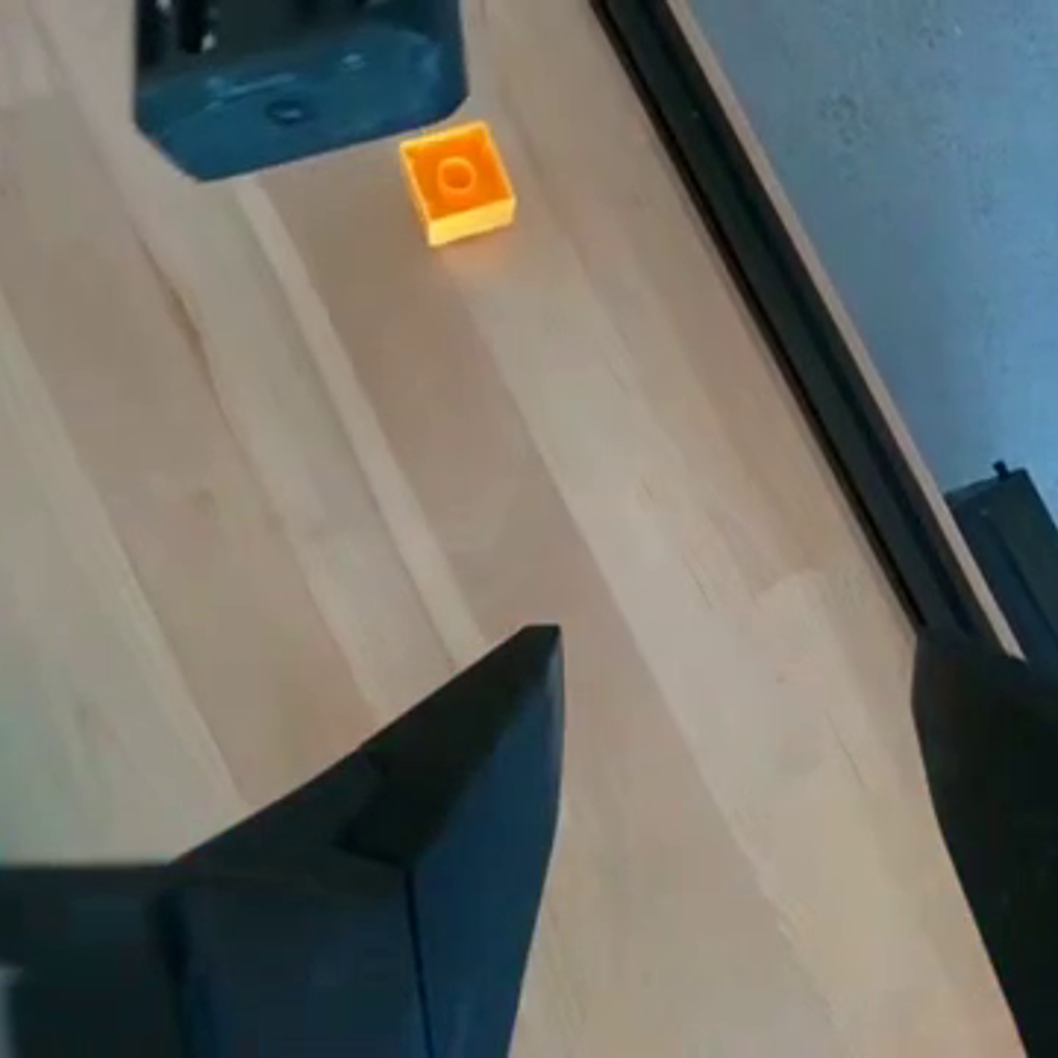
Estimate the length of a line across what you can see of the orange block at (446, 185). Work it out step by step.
True size ≈ 3.5 cm
Edges: (411, 196), (504, 169)
Apparent size = √((504 - 411)² + (196 - 169)²) = 97 px
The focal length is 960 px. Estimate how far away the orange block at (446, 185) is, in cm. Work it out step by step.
Depth = focal length · true size / apparent size = 960 · 3.5 / 97 = 34.6 cm
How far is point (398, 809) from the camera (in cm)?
6.8
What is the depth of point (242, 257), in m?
0.34
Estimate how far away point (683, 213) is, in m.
0.37
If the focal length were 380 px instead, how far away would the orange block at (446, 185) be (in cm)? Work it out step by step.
Depth = focal length · true size / apparent size = 380 · 3.5 / 97 = 13.7 cm
